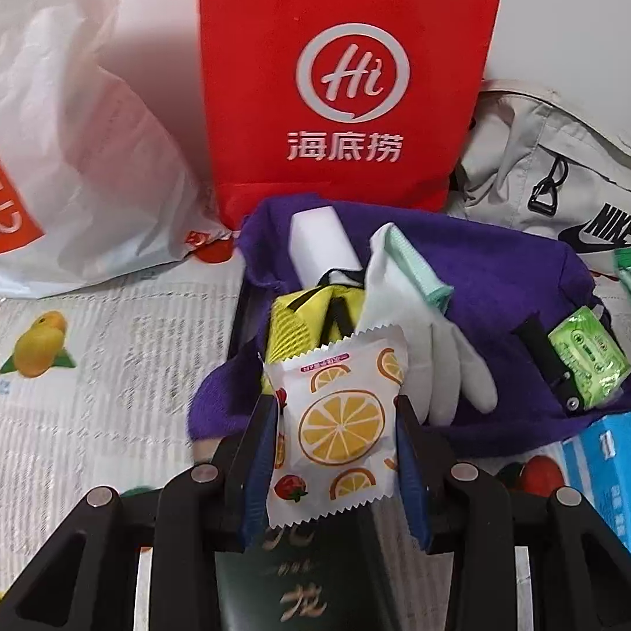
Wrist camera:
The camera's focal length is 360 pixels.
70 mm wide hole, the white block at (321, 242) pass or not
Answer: yes
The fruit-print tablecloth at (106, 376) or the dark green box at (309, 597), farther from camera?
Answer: the fruit-print tablecloth
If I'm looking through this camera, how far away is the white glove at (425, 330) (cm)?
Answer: ~21.2 cm
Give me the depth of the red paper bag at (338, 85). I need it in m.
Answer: ~0.229 m
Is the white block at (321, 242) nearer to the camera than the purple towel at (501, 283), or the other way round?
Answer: the white block
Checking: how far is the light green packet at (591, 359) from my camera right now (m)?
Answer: ~0.235 m
